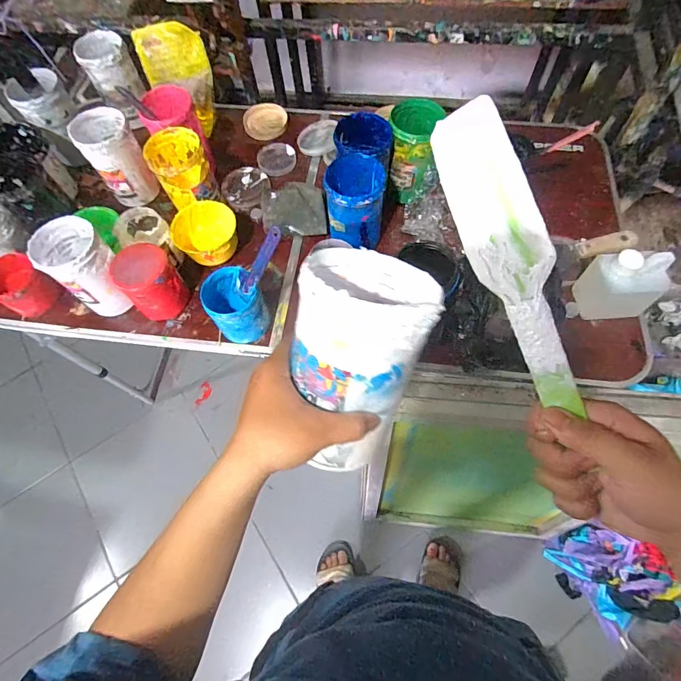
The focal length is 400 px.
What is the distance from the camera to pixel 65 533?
4.692ft

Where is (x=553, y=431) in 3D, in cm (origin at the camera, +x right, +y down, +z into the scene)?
(13.5, 5.8, 25.3)

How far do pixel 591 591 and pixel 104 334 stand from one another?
133.6 cm

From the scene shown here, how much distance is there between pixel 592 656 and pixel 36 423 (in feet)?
6.455

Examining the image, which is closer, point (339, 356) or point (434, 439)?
point (339, 356)

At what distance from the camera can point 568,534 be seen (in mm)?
1110

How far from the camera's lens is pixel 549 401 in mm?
261

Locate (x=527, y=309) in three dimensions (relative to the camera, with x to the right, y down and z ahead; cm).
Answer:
(12.1, -2.0, 25.8)

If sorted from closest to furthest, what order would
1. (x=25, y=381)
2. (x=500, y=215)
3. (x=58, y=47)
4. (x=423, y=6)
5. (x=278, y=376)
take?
1. (x=500, y=215)
2. (x=278, y=376)
3. (x=423, y=6)
4. (x=58, y=47)
5. (x=25, y=381)

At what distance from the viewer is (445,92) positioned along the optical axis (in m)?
1.757

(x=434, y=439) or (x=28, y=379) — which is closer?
(x=434, y=439)

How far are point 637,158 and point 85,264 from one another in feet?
5.250

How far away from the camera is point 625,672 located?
3.275ft

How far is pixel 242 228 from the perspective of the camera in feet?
2.662

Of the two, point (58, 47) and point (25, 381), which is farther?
point (25, 381)

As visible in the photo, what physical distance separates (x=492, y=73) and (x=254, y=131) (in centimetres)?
124.7

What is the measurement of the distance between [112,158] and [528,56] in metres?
1.655

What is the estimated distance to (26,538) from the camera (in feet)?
4.474

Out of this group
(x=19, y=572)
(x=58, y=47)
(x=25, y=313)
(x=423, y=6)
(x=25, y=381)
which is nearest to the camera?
(x=25, y=313)

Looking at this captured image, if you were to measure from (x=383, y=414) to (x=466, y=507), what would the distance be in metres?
1.020

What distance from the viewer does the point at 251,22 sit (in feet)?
2.996

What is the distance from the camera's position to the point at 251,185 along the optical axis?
0.811 metres

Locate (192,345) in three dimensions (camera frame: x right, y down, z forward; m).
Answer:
(-0.252, 0.009, 0.681)
